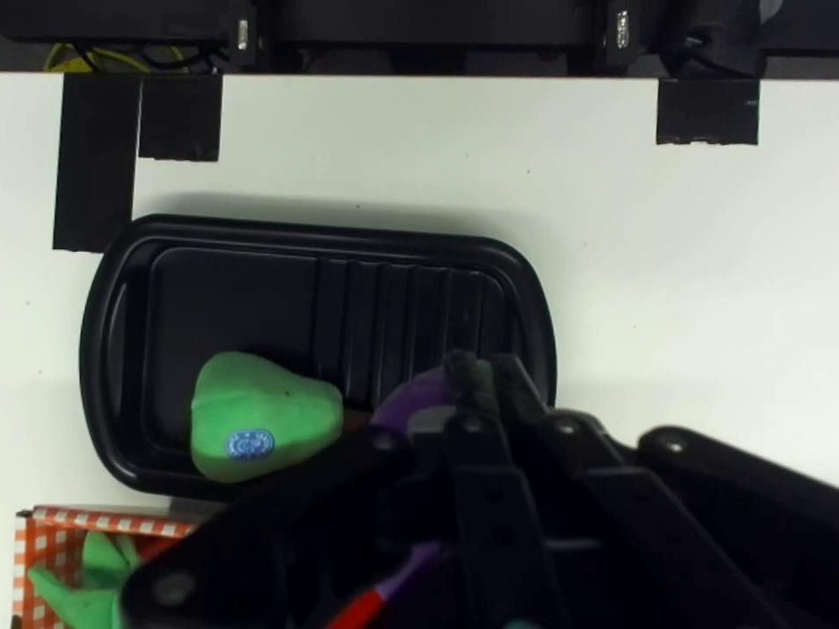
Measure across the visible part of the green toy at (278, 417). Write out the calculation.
Actual size ≈ 7.8 cm
Endpoints: (190, 417), (344, 417)
Apparent size = 344 - 190 = 154 px
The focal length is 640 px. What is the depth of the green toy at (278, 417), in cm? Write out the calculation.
Distance = focal length * actual size / apparent size = 640 * 7.8 / 154 = 32.4 cm
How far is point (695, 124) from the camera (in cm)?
33.7
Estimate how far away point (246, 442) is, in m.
0.312
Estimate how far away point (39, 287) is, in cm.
39.2
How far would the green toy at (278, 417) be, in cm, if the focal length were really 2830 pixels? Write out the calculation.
Distance = focal length * actual size / apparent size = 2830 * 7.8 / 154 = 143.3 cm
